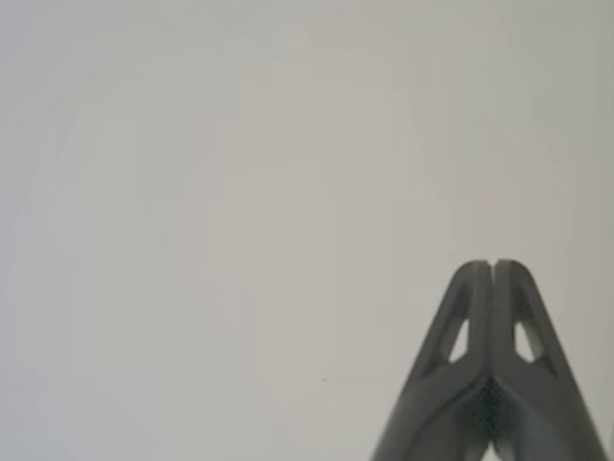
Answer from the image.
(1) Check: the surface at (267, 244) nearer than 100 cm to camera?
1. Yes 2. No
Solution: 1
(2) Any idea how far the surface at (309, 447) is from the surface at (125, 268)?
1. 65.1 cm 2. 130.5 cm 3. 32.5 cm
Solution: 3
(3) Tell me whether the surface at (321, 61) is closer to the camera than the surface at (309, 447).
1. Yes 2. No
Solution: 1
(4) Let me know whether the surface at (386, 178) is farther from the camera than 40 cm.
1. Yes 2. No
Solution: 1
(5) Give me the range from the camera to the surface at (8, 395).
1. 183.1 cm 2. 394.0 cm 3. 85.1 cm
Solution: 3
(6) The surface at (125, 268) is how far from the camera?
1. 126.8 cm 2. 210.1 cm 3. 76.6 cm 4. 348.2 cm
Solution: 3
(7) What's the camera's distance to the surface at (279, 174)?
1. 31.5 cm 2. 67.4 cm
Solution: 2
(8) Please estimate how far the surface at (279, 174) lies from the surface at (267, 244).
1. 52.8 cm 2. 15.7 cm 3. 28.8 cm 4. 8.6 cm
Solution: 4
